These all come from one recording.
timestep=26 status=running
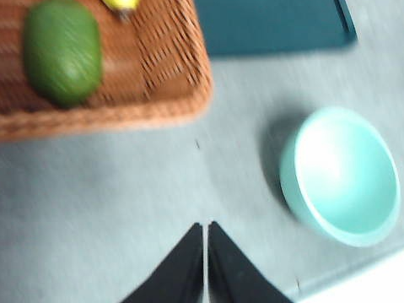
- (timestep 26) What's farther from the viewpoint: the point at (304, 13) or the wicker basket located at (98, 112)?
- The point at (304, 13)
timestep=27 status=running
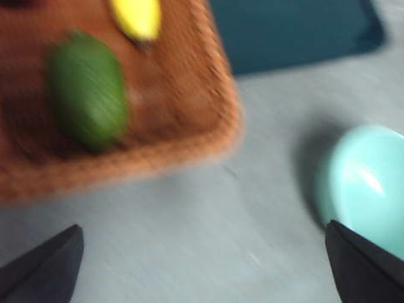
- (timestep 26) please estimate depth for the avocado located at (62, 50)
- ~26.1 cm
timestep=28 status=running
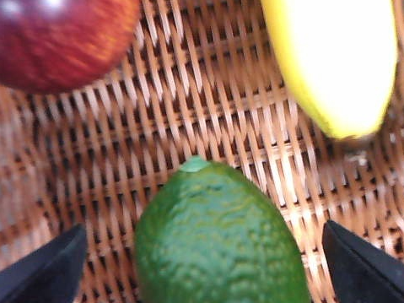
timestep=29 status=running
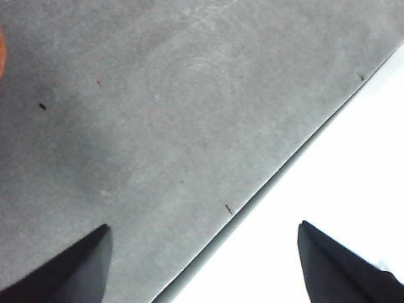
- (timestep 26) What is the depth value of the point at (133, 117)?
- ~27.3 cm
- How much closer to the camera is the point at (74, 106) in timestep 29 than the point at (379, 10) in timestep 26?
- 25.3 cm
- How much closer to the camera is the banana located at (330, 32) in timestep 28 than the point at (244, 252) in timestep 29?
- 19.0 cm
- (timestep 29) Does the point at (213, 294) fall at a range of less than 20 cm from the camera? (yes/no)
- No
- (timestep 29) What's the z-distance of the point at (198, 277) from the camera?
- ~28.7 cm
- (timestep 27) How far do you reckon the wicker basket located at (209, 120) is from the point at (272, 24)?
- ~16.4 cm
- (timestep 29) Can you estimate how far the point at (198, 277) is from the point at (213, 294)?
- ~1.7 cm
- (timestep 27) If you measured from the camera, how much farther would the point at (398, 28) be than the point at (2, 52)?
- ~16.3 cm
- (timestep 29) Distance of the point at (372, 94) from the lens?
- ~41.1 cm
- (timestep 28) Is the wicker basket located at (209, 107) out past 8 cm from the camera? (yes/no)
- Yes
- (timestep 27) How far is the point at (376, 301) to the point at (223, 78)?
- ~22.1 cm
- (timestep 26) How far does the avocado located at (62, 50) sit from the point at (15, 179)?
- ~9.9 cm
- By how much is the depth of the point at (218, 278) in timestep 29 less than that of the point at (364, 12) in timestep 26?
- 21.7 cm
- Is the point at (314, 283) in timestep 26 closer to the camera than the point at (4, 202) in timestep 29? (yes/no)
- No
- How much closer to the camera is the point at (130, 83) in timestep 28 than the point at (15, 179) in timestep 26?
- 11.9 cm
